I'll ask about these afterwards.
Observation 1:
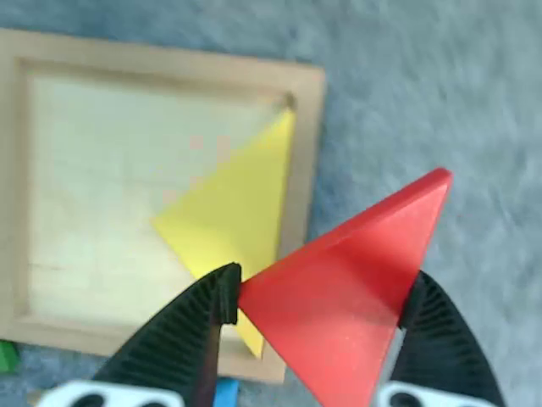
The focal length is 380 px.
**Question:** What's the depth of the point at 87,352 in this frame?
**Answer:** 15.7 cm.

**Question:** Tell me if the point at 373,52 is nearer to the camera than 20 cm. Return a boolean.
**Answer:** True

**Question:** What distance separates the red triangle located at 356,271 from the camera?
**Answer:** 10.8 cm.

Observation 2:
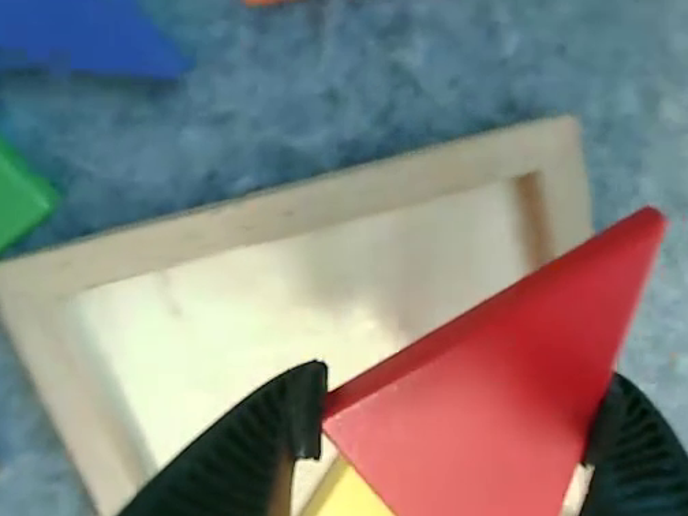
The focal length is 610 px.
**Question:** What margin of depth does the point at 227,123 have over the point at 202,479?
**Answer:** 3.7 cm.

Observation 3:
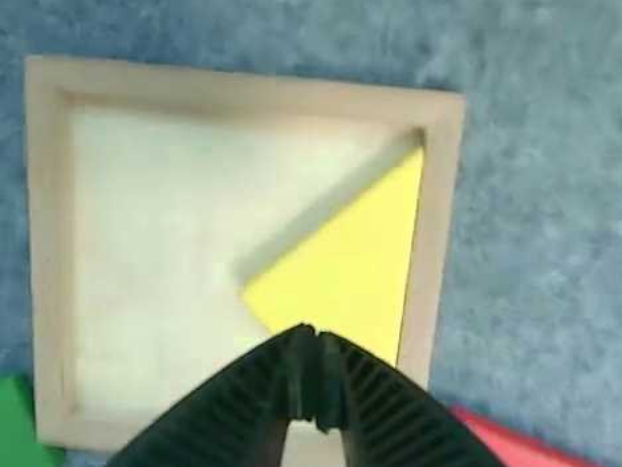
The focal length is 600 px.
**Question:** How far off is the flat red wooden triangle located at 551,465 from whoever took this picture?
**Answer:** 18.0 cm.

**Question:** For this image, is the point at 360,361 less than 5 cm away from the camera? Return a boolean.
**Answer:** False

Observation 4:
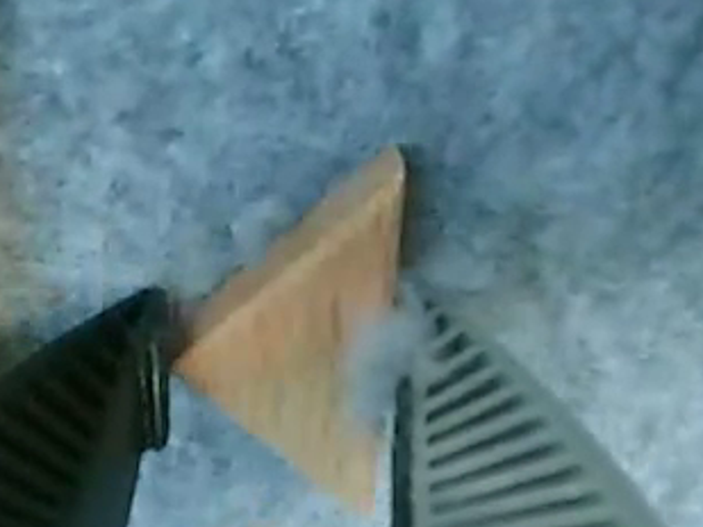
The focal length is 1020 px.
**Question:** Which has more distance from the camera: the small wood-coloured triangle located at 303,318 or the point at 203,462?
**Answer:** The point at 203,462.

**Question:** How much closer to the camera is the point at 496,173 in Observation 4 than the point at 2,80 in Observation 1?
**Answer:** 2.8 cm.

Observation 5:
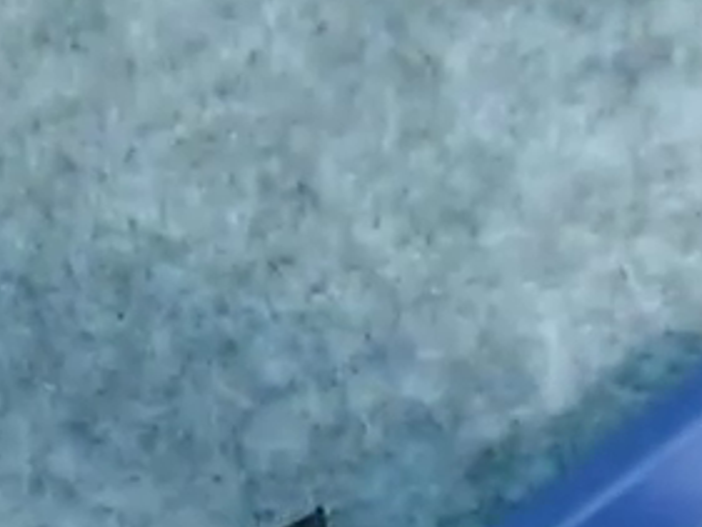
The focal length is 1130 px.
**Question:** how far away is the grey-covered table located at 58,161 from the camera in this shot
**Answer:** 10.9 cm.

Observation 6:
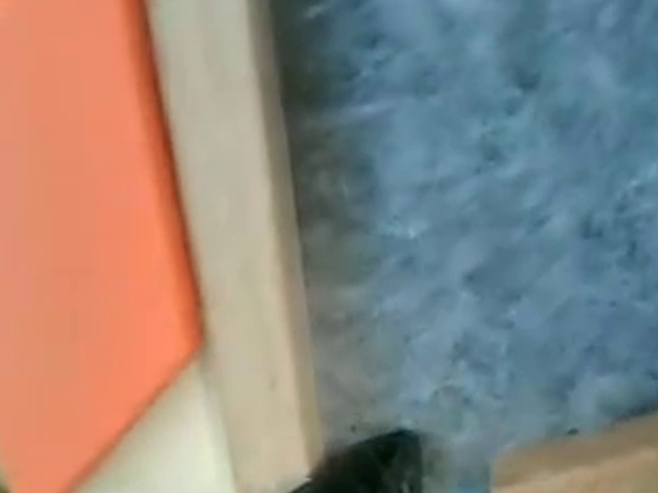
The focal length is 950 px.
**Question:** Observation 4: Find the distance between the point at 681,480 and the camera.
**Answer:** 14.7 cm.

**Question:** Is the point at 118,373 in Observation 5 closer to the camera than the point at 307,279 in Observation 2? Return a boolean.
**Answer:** True

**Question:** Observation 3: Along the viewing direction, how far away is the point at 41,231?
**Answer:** 18.0 cm.

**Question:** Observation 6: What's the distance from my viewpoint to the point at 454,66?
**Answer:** 9.6 cm.

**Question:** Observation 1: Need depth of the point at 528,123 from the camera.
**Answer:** 14.4 cm.

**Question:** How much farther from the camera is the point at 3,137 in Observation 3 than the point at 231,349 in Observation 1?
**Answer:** 3.1 cm.

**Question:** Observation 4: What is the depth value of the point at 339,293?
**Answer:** 11.1 cm.

